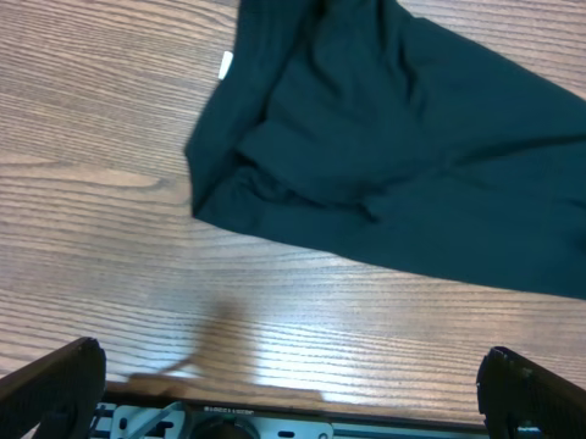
In image coordinates, the black fabric located at (392,153) lies on the following side of the gripper: right.
Direction to move the gripper sideways, away from the small white label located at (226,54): right.
the on-screen vertical direction for getting the black fabric located at (392,153) to the small white label is up
